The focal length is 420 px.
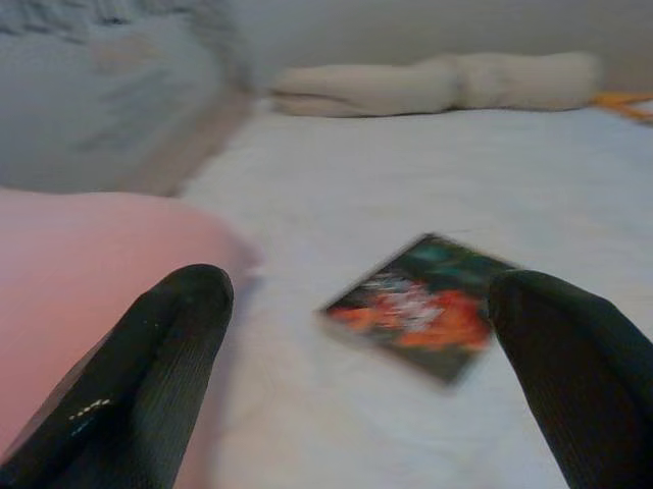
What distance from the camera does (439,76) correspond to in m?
1.04

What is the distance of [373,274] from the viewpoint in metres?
0.47

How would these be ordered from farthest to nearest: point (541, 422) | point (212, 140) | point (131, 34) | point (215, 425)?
point (212, 140) → point (131, 34) → point (215, 425) → point (541, 422)

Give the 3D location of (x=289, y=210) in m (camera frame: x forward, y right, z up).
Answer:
(0.629, -0.062, 0.052)

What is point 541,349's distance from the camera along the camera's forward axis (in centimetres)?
8.2

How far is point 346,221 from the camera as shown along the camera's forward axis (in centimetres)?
59.0

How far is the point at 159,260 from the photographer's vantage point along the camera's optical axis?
0.29m

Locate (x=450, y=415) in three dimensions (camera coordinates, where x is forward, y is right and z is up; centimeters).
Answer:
(31.7, 9.0, -12.9)

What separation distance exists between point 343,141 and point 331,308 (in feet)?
1.82

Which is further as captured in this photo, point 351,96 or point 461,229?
point 351,96

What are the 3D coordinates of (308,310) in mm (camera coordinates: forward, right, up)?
(424, -22, -66)

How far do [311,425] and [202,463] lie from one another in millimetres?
79

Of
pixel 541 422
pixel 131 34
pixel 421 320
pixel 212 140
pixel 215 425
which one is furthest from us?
pixel 212 140

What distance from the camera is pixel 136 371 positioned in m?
0.06

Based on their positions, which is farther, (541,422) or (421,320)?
(421,320)

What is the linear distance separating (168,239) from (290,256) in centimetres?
21.6

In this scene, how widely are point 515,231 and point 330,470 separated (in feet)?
1.34

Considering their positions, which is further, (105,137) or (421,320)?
(105,137)

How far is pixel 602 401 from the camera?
0.07 metres

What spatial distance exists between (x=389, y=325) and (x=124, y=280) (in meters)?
0.23

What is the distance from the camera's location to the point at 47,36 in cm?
49.0

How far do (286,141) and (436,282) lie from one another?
57.0cm

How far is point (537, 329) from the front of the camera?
84 mm
